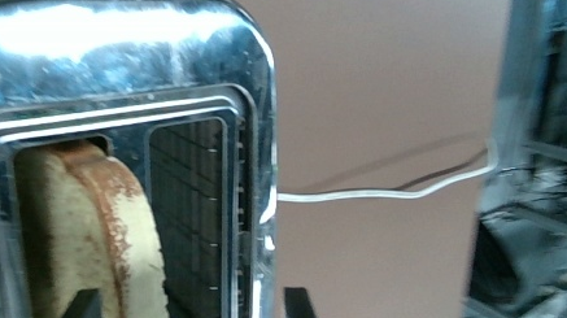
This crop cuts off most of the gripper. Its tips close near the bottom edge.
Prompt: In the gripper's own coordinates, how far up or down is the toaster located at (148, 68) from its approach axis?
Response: Move 7.9 cm up.

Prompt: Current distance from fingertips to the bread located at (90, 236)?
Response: 4.4 cm in a straight line.

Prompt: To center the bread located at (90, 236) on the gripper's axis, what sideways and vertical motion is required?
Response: You'd move 3.6 cm left and 2.0 cm up.

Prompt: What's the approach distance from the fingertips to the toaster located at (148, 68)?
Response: 3.9 cm along the approach axis.

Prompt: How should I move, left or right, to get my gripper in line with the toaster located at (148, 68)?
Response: Left, that's it.

